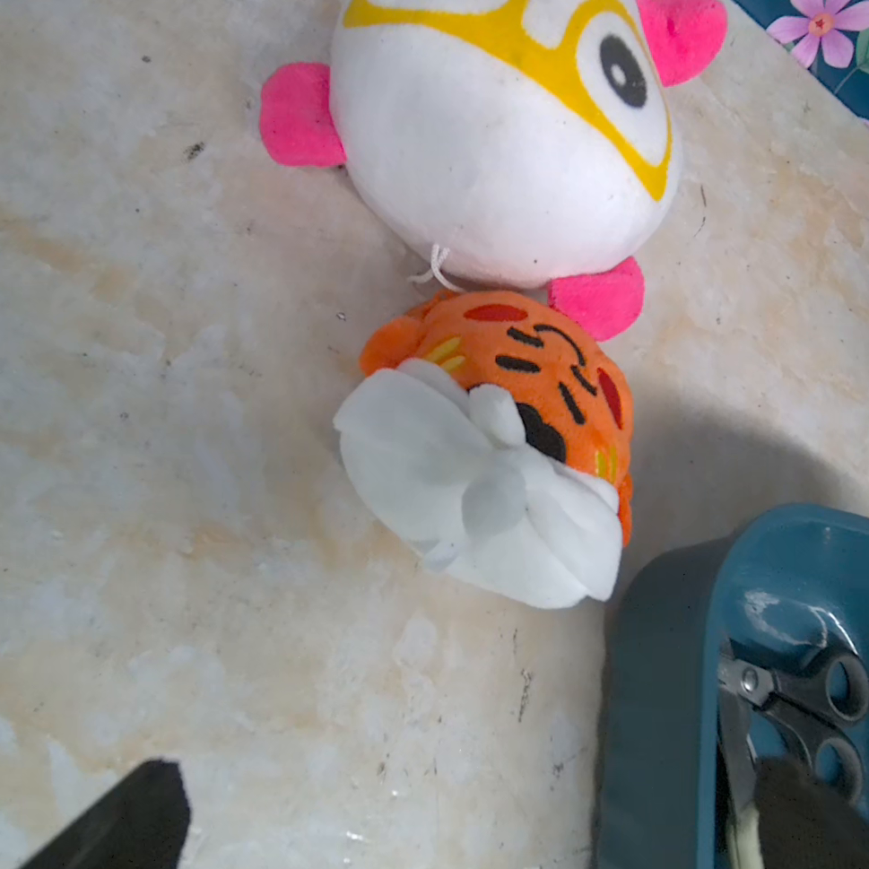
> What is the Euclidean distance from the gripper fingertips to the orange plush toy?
8.6 cm.
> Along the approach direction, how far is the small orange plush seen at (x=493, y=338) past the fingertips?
11.3 cm.
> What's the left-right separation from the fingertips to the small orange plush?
0.4 cm right.
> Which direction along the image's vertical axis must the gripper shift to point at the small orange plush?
Up.
